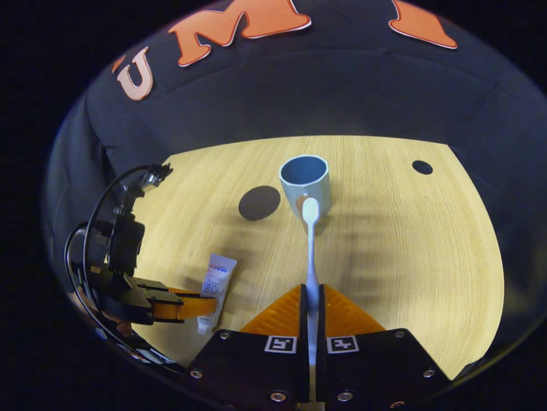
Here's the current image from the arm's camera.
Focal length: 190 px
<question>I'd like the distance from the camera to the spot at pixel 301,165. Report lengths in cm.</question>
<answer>It's about 31.7 cm away.</answer>
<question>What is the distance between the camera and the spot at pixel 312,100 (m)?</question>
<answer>It's 0.388 m away.</answer>
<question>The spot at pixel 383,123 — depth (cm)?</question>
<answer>The depth is 37.9 cm.</answer>
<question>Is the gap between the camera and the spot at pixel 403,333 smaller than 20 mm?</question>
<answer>No.</answer>
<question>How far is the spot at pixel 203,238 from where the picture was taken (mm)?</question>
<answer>I'd say 380 mm.</answer>
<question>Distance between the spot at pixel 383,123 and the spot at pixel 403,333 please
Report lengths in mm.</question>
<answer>514 mm or so.</answer>
